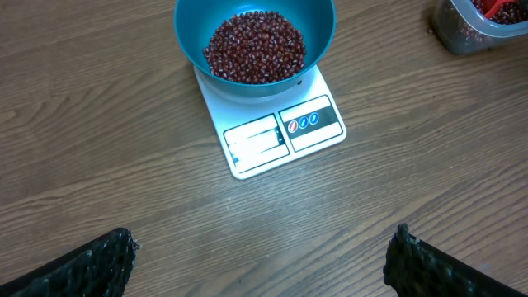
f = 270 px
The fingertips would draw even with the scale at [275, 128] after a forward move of 9 in.
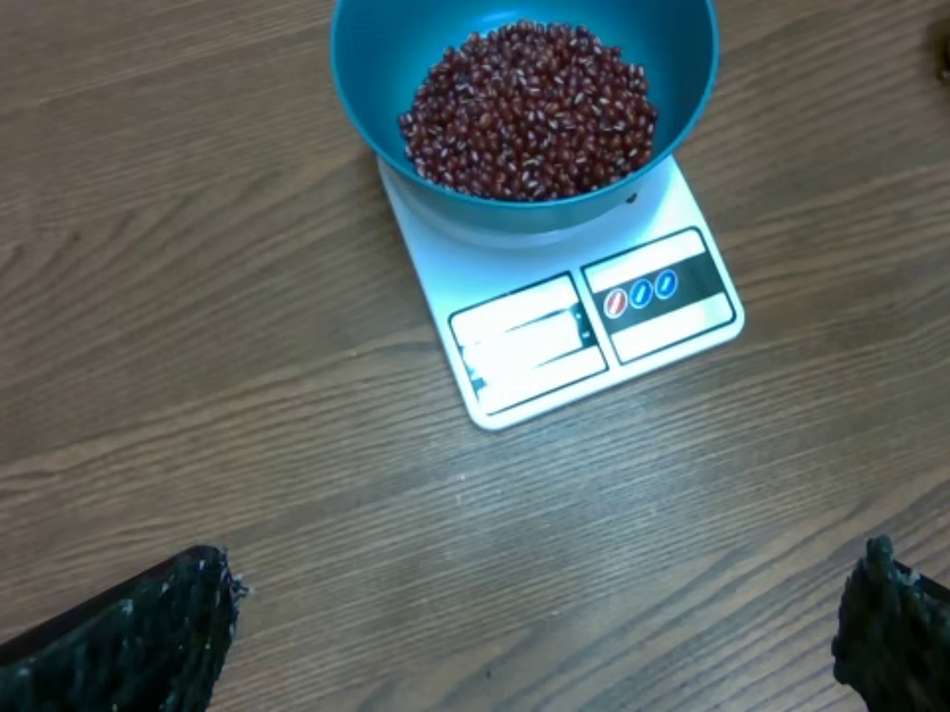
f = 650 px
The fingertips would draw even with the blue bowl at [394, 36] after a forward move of 11 in.
